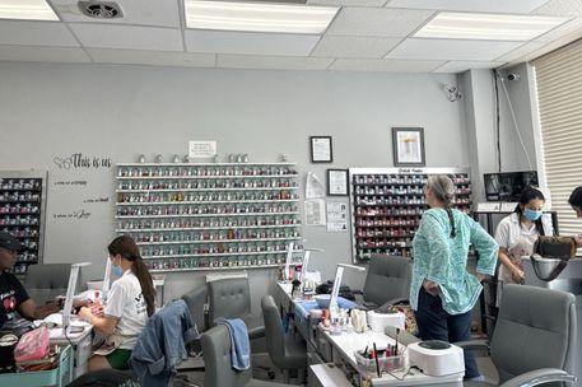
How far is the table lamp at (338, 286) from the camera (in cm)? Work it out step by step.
Edge pixels: (361, 266), (329, 313)
Real span ≈ 35.7 cm
Span in the image = √((361 - 329)² + (313 - 266)²) = 57 px
Focal length ≈ 470 px
Distance from the camera = focal length · real span / span in the image = 470 · 35.7 / 57 = 294.4 cm
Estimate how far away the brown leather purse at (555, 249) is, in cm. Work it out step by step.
Edge pixels: (533, 247), (577, 248)
Real span ≈ 27.7 cm
Span in the image = √((577 - 533)² + (248 - 247)²) = 44 px
Distance from the camera = focal length · real span / span in the image = 470 · 27.7 / 44 = 295.9 cm
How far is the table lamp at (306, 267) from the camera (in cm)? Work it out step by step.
Edge pixels: (306, 248), (303, 283)
Real span ≈ 31.2 cm
Span in the image = √((306 - 303)² + (283 - 248)²) = 35 px
Distance from the camera = focal length · real span / span in the image = 470 · 31.2 / 35 = 419.0 cm
